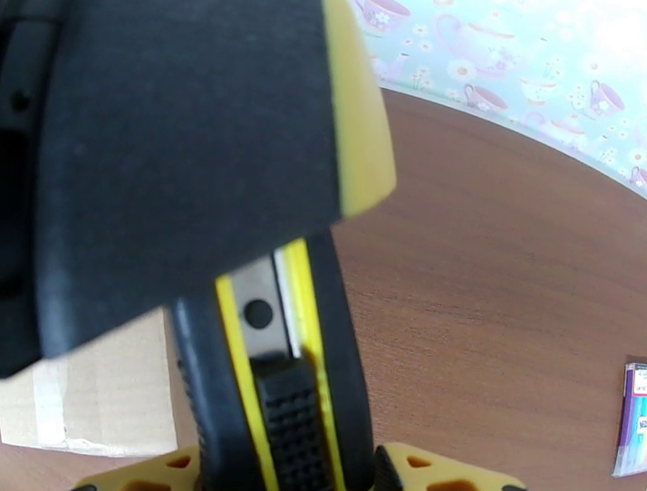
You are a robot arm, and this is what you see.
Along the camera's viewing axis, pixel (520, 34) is thirty-five centimetres out.
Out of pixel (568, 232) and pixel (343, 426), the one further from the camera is pixel (568, 232).
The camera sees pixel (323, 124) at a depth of five centimetres.
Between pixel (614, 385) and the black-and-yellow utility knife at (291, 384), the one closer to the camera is the black-and-yellow utility knife at (291, 384).
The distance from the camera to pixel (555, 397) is thirty-one centimetres.
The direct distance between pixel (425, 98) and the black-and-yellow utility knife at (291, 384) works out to fifty centimetres.
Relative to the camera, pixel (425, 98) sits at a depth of forty-eight centimetres.
